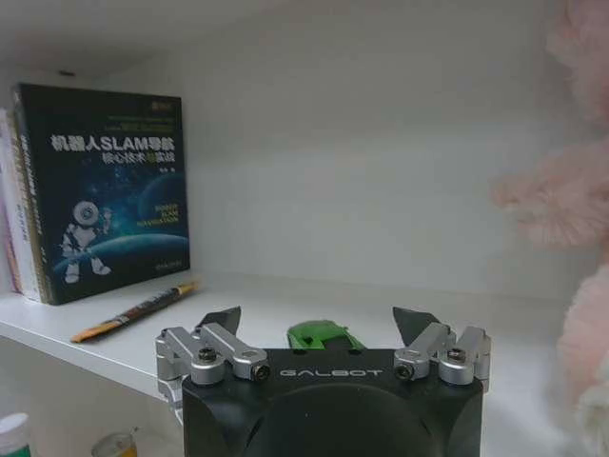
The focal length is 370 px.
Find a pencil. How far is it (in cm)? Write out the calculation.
Position in the image: (138, 310)
Opposite edges: (75, 343), (196, 283)
Size in pixels = √((196 - 75)² + (343 - 283)²) = 135 px
Real size ≈ 14.2 cm
Depth = focal length × real size / size in pixels = 370 × 14.2 / 135 = 38.9 cm
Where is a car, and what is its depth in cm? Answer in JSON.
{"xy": [322, 335], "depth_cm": 25.8}
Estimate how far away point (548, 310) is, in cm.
30.5
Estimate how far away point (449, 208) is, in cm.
35.8
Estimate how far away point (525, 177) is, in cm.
21.7
